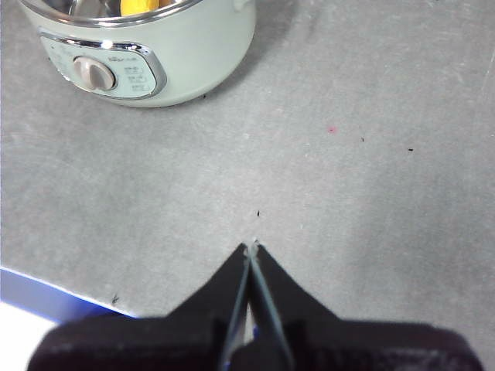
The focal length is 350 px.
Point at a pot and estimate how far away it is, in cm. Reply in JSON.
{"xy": [148, 50], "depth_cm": 31.9}
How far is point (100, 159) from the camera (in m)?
0.400
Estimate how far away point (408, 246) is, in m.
0.350
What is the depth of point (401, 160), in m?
0.387
